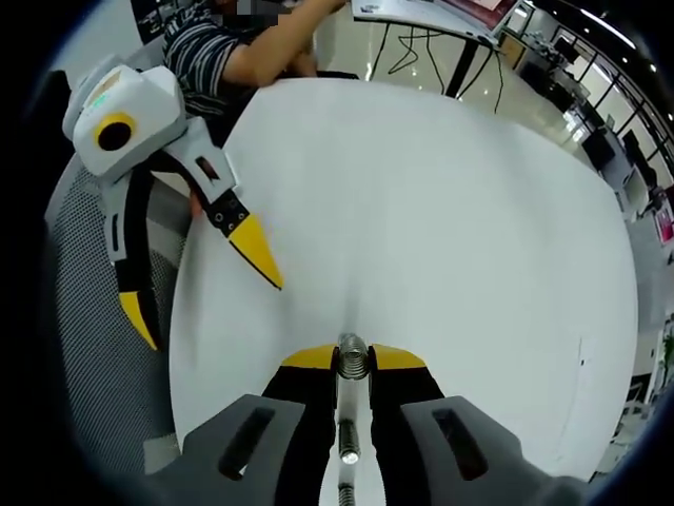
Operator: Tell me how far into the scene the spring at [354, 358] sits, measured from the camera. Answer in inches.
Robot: Around 4.1 in
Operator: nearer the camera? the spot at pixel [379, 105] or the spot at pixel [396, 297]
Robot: The spot at pixel [396, 297]
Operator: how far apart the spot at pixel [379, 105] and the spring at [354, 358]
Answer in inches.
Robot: Around 13.4 in
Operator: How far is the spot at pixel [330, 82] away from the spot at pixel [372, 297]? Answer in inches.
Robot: Around 14.2 in
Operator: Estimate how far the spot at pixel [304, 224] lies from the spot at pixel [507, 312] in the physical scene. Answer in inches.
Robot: Around 9.5 in
